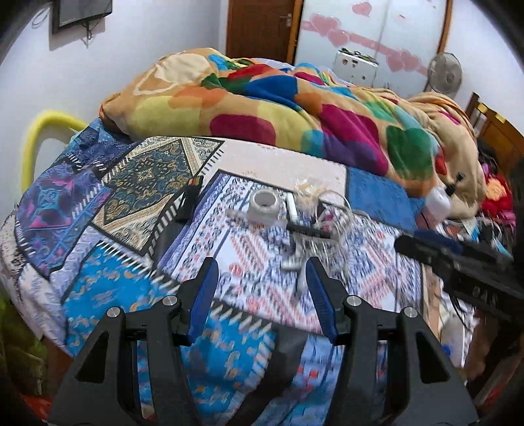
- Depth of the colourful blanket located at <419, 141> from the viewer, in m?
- Around 0.343 m.
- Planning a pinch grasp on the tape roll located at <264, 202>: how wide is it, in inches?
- Around 1.4 in.
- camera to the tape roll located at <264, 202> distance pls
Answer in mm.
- Around 244 mm.
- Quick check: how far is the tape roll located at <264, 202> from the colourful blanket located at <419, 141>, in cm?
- Around 40.7 cm.
